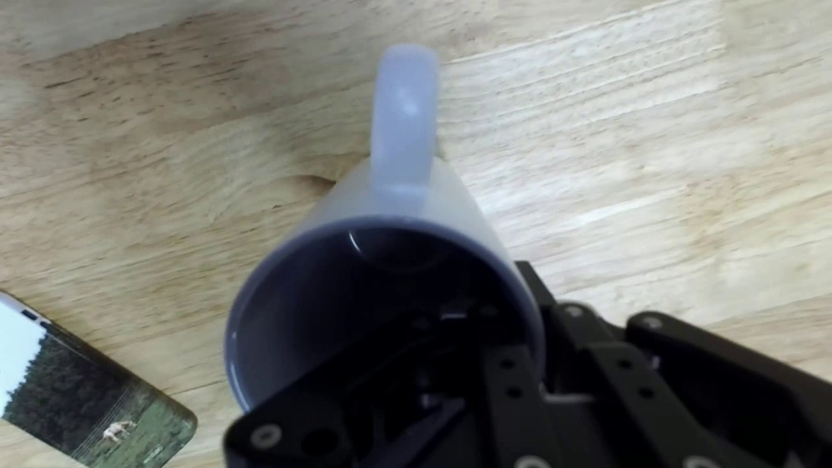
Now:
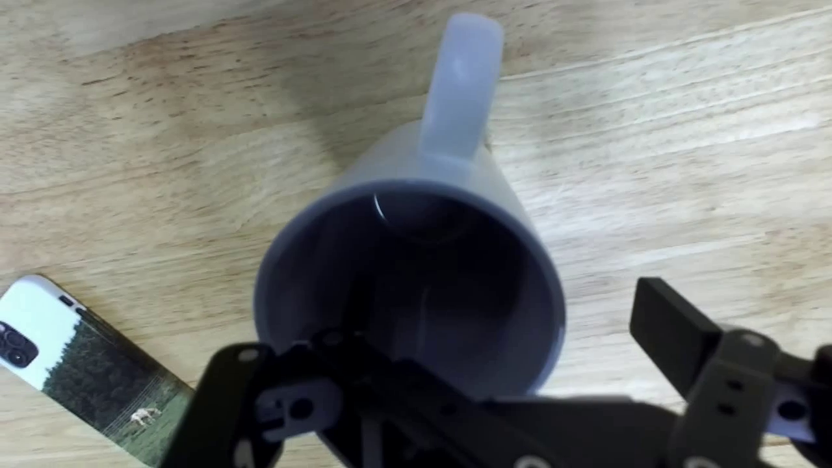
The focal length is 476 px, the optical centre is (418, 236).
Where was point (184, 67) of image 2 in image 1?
[152, 65]
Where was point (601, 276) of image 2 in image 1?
[555, 237]
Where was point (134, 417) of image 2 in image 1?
[106, 434]
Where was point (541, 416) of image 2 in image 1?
on the gripper
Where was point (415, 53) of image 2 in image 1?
[374, 42]
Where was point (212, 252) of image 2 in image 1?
[185, 249]
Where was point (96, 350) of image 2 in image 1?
[64, 364]
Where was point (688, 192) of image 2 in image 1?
[620, 153]
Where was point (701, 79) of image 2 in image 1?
[620, 53]
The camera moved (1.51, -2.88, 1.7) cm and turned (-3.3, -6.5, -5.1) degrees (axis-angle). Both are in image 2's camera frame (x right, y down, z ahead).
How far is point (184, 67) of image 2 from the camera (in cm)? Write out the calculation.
Match in image 1: (152, 65)
Lens distortion: small
With the camera's turn undone = (152, 65) rotated by (3.3, 6.5, 5.1) degrees = (230, 23)
Parallax in x = 230 - 184 = 46 px
Pixels from centre = 230 - 418 = -188 px
Depth = (focal length * move right - pixels from centre * move ahead) / parallax = (476 * 1.51 - (-188) * 1.7) / 46 = (718.76 - (-319.6)) / 46 = 1038.36 / 46 = 22.6 cm
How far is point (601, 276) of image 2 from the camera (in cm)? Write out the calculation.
Match in image 1: (555, 237)
Lens distortion: small
With the camera's turn undone = (555, 237) rotated by (3.3, 6.5, 5.1) degrees = (616, 224)
Parallax in y = 224 - 276 = -52 px
Pixels from centre = 224 - 236 = -12 px
Depth = (focal length * move down - pixels from centre * move ahead) / parallax = (476 * (-2.88) - (-12) * 1.7) / (-52) = (-1370.88 - (-20.4)) / (-52) = -1350.48 / (-52) = 26.0 cm
